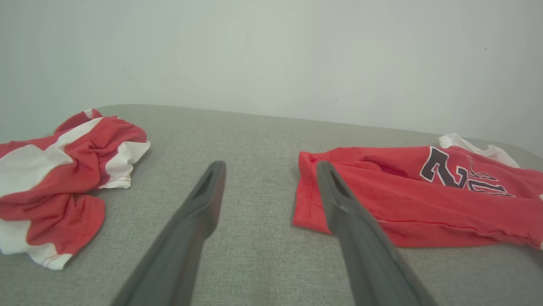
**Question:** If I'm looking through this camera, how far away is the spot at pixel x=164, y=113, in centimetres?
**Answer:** Approximately 42.9 cm

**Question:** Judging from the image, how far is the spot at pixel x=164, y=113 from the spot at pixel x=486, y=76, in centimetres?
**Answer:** Approximately 89.4 cm

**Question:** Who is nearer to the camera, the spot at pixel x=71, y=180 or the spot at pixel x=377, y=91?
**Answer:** The spot at pixel x=71, y=180

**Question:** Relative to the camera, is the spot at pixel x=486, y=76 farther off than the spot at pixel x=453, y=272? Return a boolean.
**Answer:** True

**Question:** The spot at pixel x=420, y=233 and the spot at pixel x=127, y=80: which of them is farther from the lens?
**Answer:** The spot at pixel x=127, y=80

